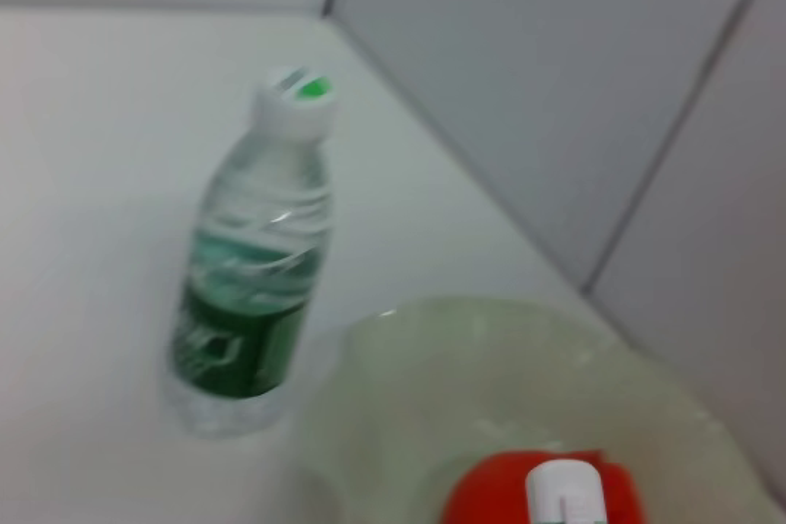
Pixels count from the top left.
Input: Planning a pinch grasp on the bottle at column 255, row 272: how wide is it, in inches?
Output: 2.2
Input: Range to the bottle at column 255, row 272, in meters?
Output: 0.372
